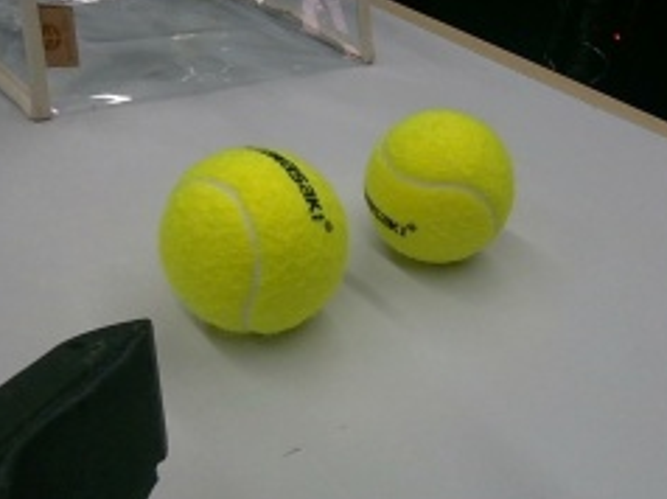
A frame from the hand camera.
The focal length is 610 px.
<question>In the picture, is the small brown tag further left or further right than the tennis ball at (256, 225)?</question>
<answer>left</answer>
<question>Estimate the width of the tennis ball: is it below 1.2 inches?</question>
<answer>no</answer>
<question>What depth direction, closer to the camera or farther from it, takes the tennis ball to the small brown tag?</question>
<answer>farther</answer>
